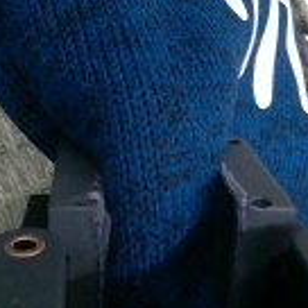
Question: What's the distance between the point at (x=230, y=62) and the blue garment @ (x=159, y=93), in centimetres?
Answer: Best guess: 2.0 centimetres.

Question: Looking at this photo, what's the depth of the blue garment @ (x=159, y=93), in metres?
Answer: Its depth is about 0.088 metres.

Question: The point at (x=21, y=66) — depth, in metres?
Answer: Somewhere near 0.097 metres.

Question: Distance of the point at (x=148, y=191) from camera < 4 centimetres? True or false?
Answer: False

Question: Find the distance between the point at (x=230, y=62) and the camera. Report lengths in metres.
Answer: Somewhere near 0.099 metres.

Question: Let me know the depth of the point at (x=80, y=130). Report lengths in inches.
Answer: Approximately 3.6 inches.

